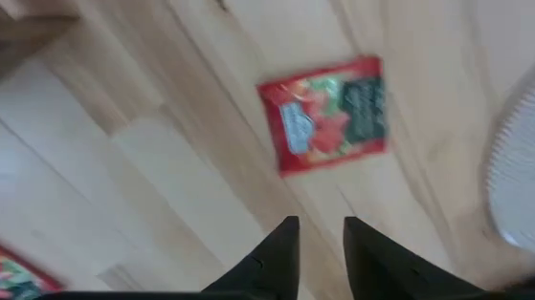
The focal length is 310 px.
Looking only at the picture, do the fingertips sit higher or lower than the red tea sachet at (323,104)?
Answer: The fingertips are lower in the picture.
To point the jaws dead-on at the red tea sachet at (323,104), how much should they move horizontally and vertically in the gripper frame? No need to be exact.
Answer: In gripper coordinates, pointing the fingers straight at the red tea sachet at (323,104) calls for a shift of 1 cm right and 3 cm up.
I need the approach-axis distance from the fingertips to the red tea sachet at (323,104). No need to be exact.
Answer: The approach-axis offset between the TCP and the red tea sachet at (323,104) is 10 cm.
